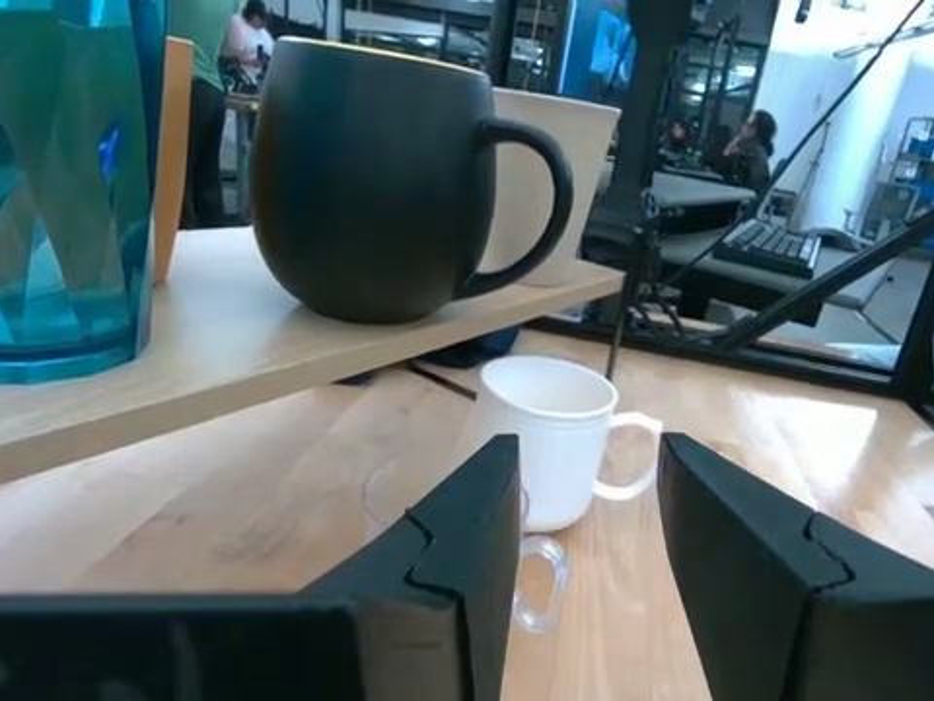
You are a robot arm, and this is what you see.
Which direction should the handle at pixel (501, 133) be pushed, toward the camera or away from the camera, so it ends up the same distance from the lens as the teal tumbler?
toward the camera
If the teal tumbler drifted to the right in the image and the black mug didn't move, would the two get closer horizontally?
yes
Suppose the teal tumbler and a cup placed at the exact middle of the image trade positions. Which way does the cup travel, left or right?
left
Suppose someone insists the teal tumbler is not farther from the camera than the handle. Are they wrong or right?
right
